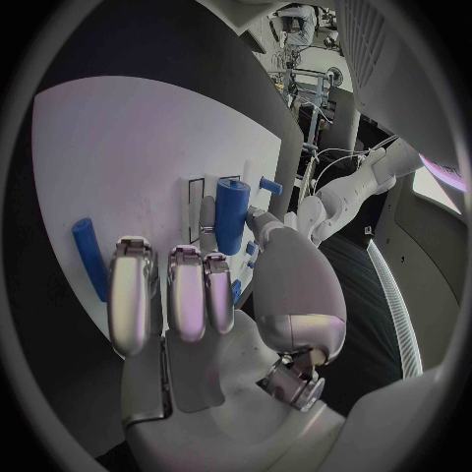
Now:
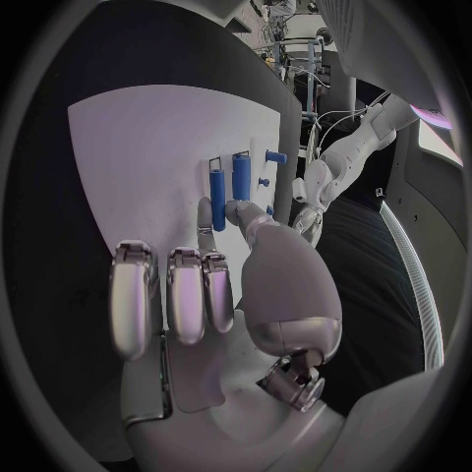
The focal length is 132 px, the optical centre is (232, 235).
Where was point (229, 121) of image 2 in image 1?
[223, 138]
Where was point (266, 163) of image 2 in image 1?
[260, 191]
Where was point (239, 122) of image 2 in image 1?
[234, 141]
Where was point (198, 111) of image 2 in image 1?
[185, 119]
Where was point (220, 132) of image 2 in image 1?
[210, 148]
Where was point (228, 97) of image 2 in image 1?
[226, 111]
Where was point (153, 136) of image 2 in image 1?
[124, 140]
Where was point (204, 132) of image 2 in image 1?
[189, 145]
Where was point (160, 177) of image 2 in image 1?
[127, 192]
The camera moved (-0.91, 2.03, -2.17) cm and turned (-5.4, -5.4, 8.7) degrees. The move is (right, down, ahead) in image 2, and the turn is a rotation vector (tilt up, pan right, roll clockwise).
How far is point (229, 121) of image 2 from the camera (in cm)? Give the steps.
Match in image 1: (223, 138)
Lens distortion: too large to triangulate
Depth by eye: about 15.4 cm
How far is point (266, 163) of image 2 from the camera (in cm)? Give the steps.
Match in image 1: (260, 191)
Lens distortion: too large to triangulate
Depth by eye: about 26.8 cm
